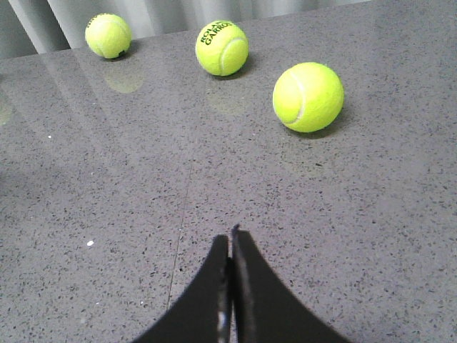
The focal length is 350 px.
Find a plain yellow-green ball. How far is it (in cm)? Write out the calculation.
Pixel: (308, 93)
Edges: (273, 97), (343, 97)
Span in pixels = 343 - 273 = 70 px
True span ≈ 6.6 cm
Distance = focal length · true span / span in pixels = 350 · 6.6 / 70 = 33.0 cm
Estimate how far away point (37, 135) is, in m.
0.44
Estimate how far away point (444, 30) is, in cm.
46.1
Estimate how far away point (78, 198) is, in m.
0.35
